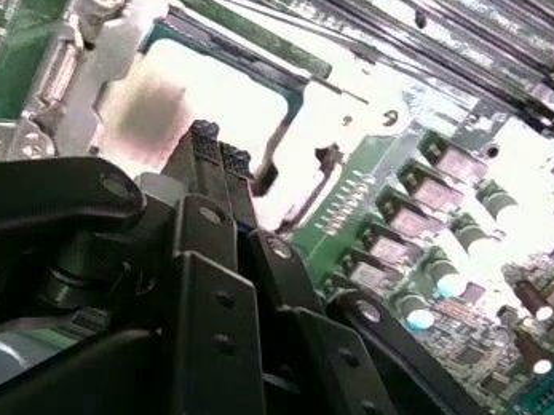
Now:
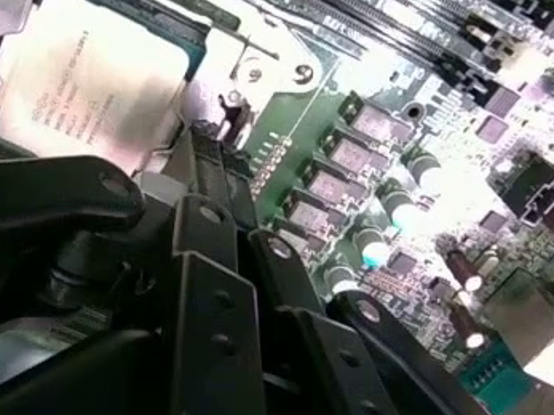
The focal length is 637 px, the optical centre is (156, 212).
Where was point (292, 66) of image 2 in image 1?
[381, 110]
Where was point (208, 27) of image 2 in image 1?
[304, 75]
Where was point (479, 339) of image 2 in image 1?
[547, 365]
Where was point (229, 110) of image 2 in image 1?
[318, 151]
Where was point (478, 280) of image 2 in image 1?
[549, 309]
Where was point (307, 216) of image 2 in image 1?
[387, 249]
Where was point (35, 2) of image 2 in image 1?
[141, 51]
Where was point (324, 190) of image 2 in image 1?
[405, 225]
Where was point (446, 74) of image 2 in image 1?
[528, 118]
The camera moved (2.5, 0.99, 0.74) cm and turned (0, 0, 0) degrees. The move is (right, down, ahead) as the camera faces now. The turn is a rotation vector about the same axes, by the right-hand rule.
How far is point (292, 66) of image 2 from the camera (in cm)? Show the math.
Same point in image 1: (381, 110)
Lens distortion: small
With the camera's turn undone = (381, 110) rotated by (0, 0, 0) degrees = (381, 110)
Parallax in x = 381 − 292 = 89 px
Pixels from centre = 381 − 156 = 225 px
Depth = (focal length × move right − pixels from centre × move ahead) / parallax = (637 × 2.5 − 225 × 0.74) / 89 = (1592.5 − 166.5) / 89 = 1426 / 89 = 16.0 cm
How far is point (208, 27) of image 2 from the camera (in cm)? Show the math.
Same point in image 1: (304, 75)
Lens distortion: small
With the camera's turn undone = (304, 75) rotated by (0, 0, 0) degrees = (304, 75)
Parallax in x = 304 − 208 = 96 px
Pixels from centre = 304 − 156 = 148 px
Depth = (focal length × move right − pixels from centre × move ahead) / parallax = (637 × 2.5 − 148 × 0.74) / 96 = (1592.5 − 109.52) / 96 = 1482.98 / 96 = 15.4 cm
